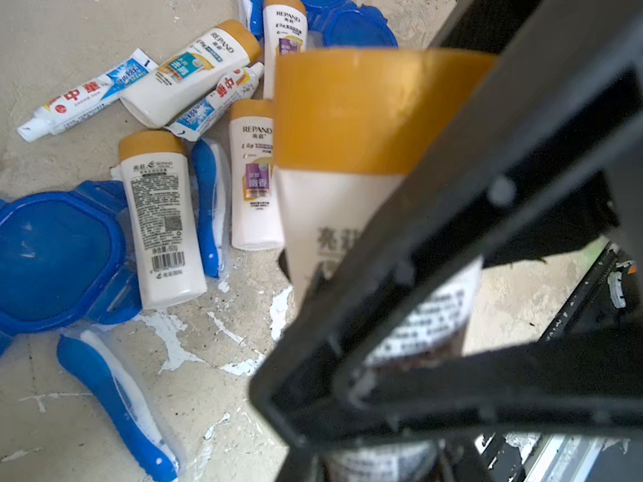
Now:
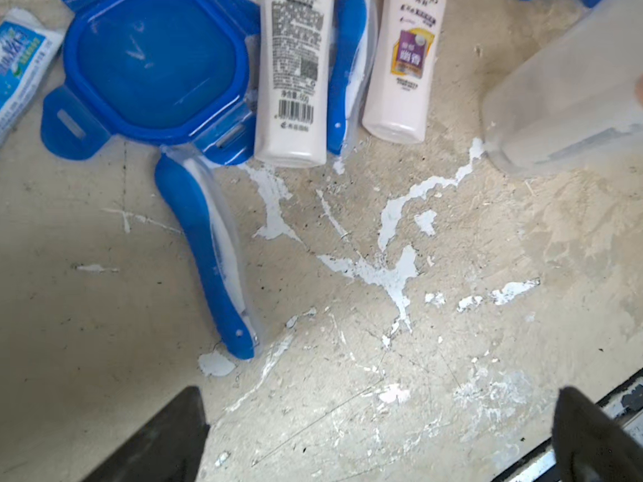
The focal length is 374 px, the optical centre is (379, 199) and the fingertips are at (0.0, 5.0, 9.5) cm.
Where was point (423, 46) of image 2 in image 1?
[266, 170]
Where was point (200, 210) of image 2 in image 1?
[103, 370]
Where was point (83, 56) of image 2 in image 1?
out of view
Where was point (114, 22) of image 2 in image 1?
out of view
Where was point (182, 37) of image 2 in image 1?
[59, 233]
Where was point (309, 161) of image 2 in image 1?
[191, 294]
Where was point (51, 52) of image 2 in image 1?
out of view
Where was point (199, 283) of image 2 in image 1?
[116, 432]
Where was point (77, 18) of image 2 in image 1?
out of view
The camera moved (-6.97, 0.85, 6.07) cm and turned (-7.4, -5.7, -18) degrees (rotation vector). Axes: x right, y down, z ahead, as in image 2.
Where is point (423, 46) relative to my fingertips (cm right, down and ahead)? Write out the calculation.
In image 1: (266, 170)
Lens distortion: small
With the camera's turn undone = (266, 170) rotated by (7.4, 5.7, 18) degrees = (325, 95)
Disparity in x = 325 − 423 = -98 px
Pixels from centre = 325 − 379 = -54 px
Depth = (focal length × move right − pixels from centre × move ahead) / disparity = (374 × (-6.97) − (-54) × 6.07) / (-98) = (-2606.78 − (-327.78)) / (-98) = -2279 / (-98) = 23.3 cm
Right of the camera ≈ 2.7 cm
Down from the camera ≈ -8.9 cm
Offset = (right, down, depth) − fingertips = (2.7, -8.9, 23.3) − (0.0, 5.0, 9.5) = (2.7, -13.9, 13.8) cm
If I closed now, would that point be between the fingertips? no
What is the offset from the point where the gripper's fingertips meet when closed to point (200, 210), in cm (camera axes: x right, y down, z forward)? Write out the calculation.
In image 1: (103, 370)
Lens distortion: small
With the camera's turn undone = (103, 370) rotated by (7.4, 5.7, 18) degrees = (137, 229)
Disparity in x = 137 − 200 = -63 px
Pixels from centre = 137 − 379 = -242 px
Depth = (focal length × move right − pixels from centre × move ahead) / disparity = (374 × (-6.97) − (-242) × 6.07) / (-63) = (-2606.78 − (-1468.94)) / (-63) = -1137.84 / (-63) = 18.1 cm
Right of the camera = (x − centre x) × depth / focal length = (200 − 379) × 18.1 / 374 = -8.7 cm
Down from the camera = (y − centre y) × depth / focal length = (210 − 199) × 18.1 / 374 = 0.5 cm
Offset = (right, down, depth) − fingertips = (-8.7, 0.5, 18.1) − (0.0, 5.0, 9.5) = (-8.7, -4.5, 8.6) cm
If I closed now, would that point be between the fingertips? no
